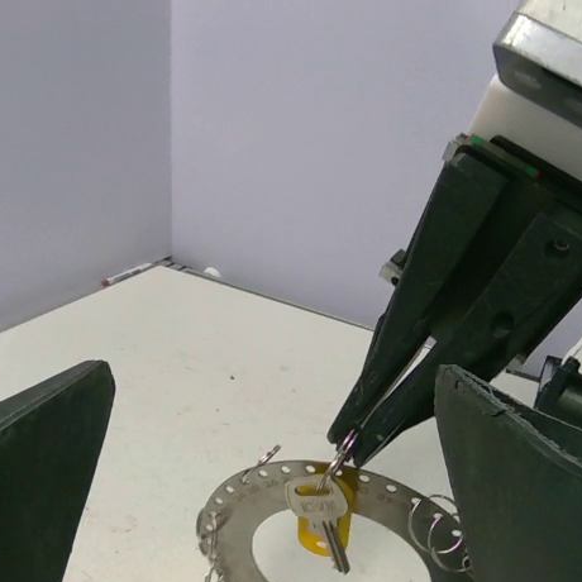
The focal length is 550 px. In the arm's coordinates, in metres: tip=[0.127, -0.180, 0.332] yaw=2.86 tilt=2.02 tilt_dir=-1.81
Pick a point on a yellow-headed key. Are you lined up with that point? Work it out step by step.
Yellow-headed key: pixel (323, 513)
Going straight down, the gripper lands: below the image
Offset right in the image ≈ 0.028 m
Offset up in the image ≈ 0.041 m
Image right, in the arm's axes = (cos(yaw), sin(yaw)) = (cos(2.86), sin(2.86)) = (-0.961, 0.278)
Image up, in the arm's axes = (-sin(yaw), cos(yaw)) = (-0.278, -0.961)
Move = offset right × image right + offset up × image up = 0.028 × (-0.961, 0.278) + 0.041 × (-0.278, -0.961) = (-0.038, -0.032) m
Target = tip + move = (0.127, -0.180) + (-0.038, -0.032) = (0.089, -0.212) m
Length of the move = √((-0.038)² + (-0.032)²) = 0.050 m
Lined up (within 0.02 m)? 0.050 ≥ 0.02, so no
